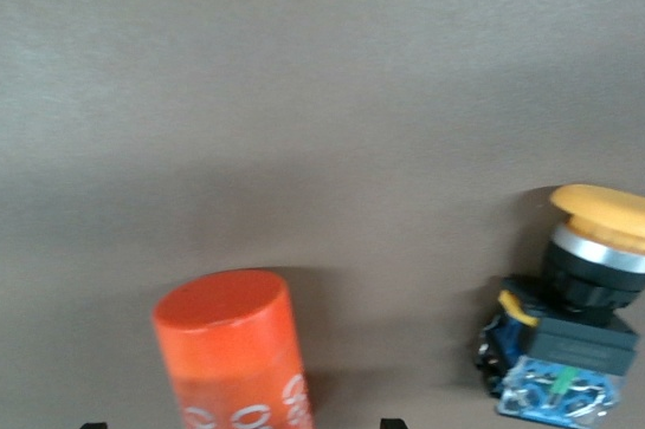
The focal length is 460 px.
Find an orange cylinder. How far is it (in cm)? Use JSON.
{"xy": [226, 332], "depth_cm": 14.1}
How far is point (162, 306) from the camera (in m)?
0.157
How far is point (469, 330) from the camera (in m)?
0.174
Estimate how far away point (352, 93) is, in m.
0.148
